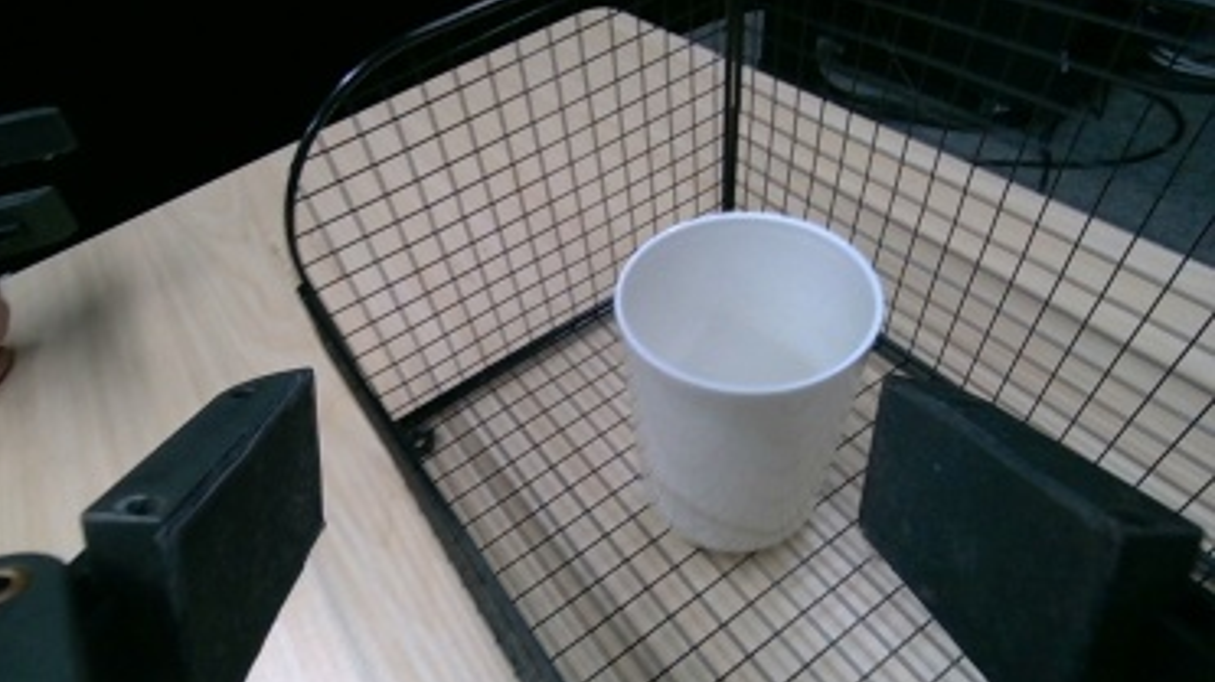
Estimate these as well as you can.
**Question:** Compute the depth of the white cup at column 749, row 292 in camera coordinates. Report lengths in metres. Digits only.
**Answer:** 0.244

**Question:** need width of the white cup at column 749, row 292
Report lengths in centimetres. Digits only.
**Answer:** 6.5

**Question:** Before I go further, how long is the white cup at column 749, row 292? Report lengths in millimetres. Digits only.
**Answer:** 112

